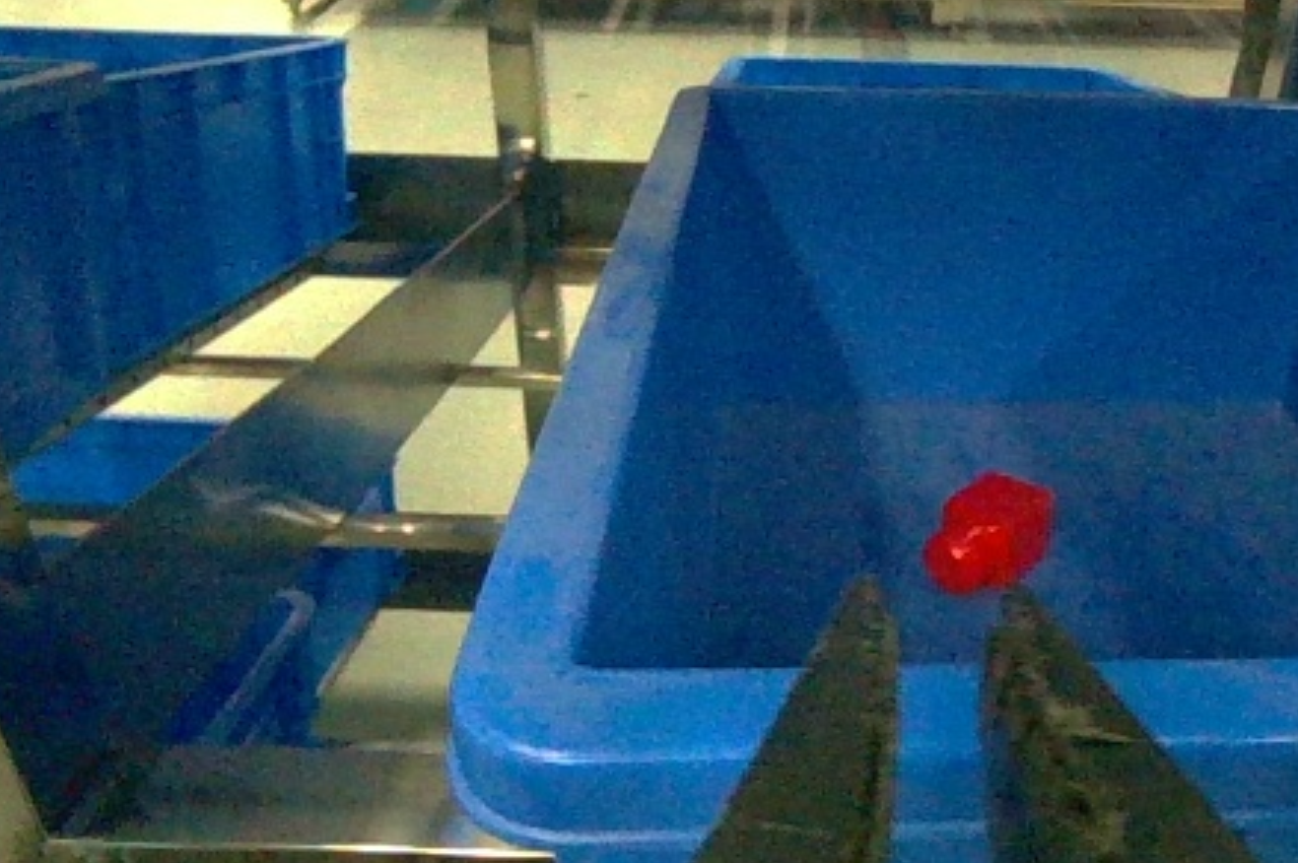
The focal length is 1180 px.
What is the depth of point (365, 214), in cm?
103.0
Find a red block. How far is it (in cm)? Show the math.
Pixel: (991, 533)
Opposite edges: (963, 596), (1016, 481)
Span in the image = √((1016 - 963)² + (596 - 481)²) = 127 px
Physical span ≈ 5.6 cm
Depth = focal length × physical span / span in the image = 1180 × 5.6 / 127 = 52.0 cm
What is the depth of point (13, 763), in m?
0.339
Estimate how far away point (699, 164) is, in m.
0.471
